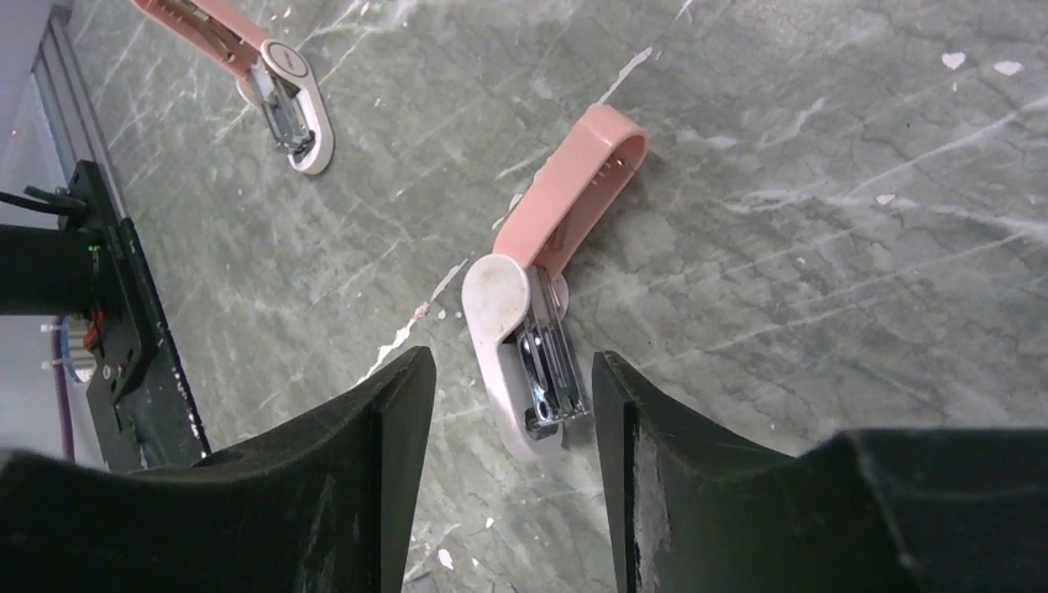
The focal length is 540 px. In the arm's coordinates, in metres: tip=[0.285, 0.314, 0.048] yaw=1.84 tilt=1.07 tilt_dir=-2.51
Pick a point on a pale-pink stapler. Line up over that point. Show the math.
Pale-pink stapler: pixel (514, 287)
Where the gripper would land: (553, 359)
Error right in the picture ~ -0.007 m
Error up in the picture ~ 0.022 m
Picture right, in the arm's axes = (cos(yaw), sin(yaw)) = (cos(1.84), sin(1.84)) = (-0.266, 0.964)
Picture up, in the arm's axes = (-sin(yaw), cos(yaw)) = (-0.964, -0.266)
Move = error right * picture right + error up * picture up = -0.007 * (-0.266, 0.964) + 0.022 * (-0.964, -0.266) = (-0.019, -0.013) m
New position = tip + move = (0.285, 0.314) + (-0.019, -0.013) = (0.266, 0.301) m
Distance to move = sqrt((-0.019)**2 + (-0.013)**2) = 0.023 m
Lined up before moving (within 0.02 m)? 0.023 >= 0.02, so no
